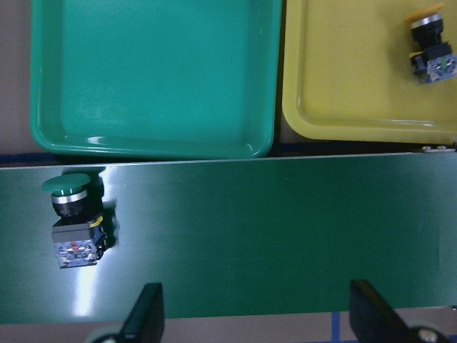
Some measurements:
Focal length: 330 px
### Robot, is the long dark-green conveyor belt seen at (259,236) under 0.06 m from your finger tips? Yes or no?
no

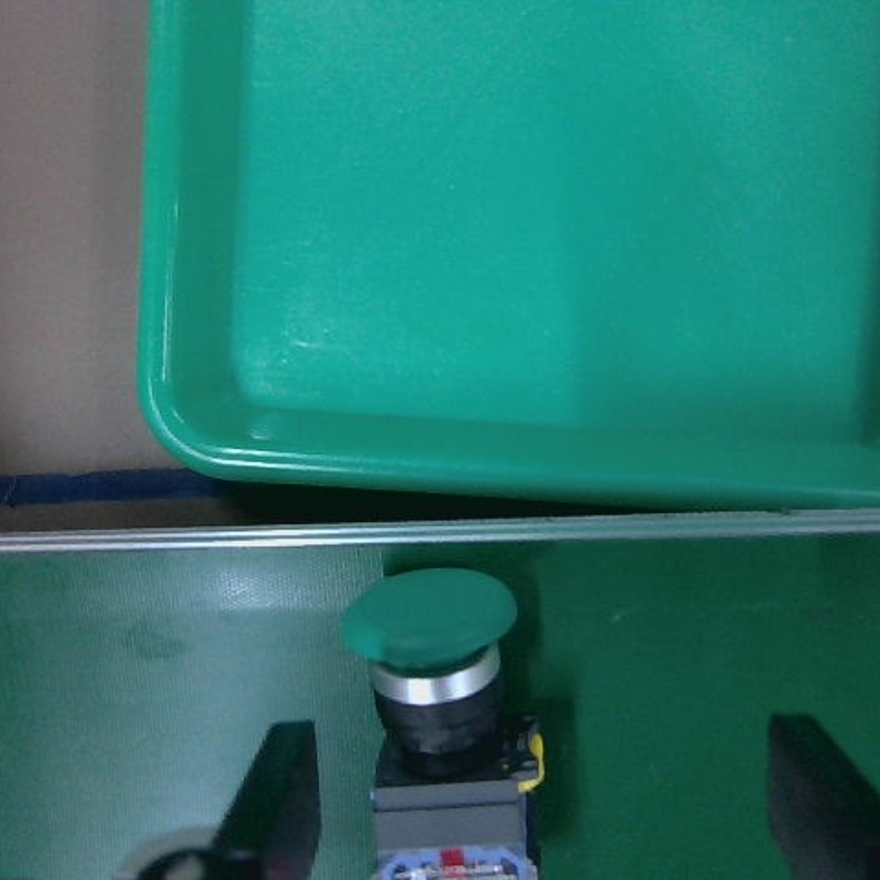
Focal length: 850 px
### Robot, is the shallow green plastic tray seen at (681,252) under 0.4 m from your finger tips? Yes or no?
yes

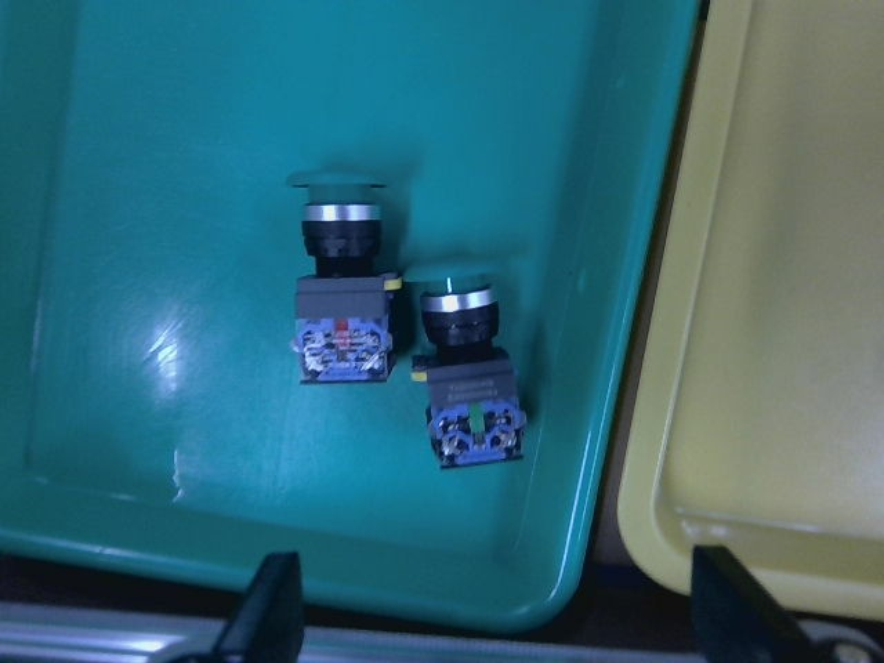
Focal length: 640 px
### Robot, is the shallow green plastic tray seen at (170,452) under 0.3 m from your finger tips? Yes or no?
yes

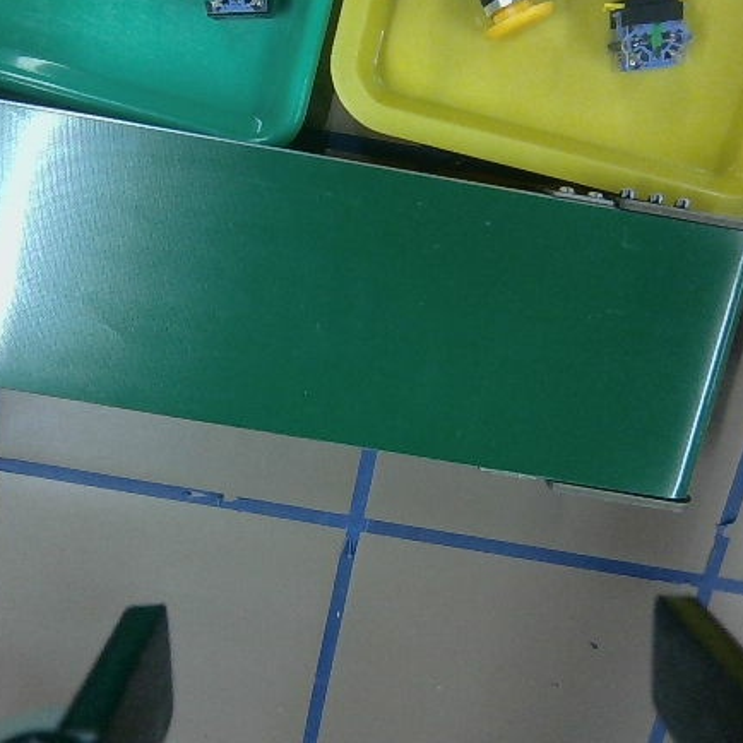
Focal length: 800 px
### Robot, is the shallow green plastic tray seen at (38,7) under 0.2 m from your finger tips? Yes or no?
no

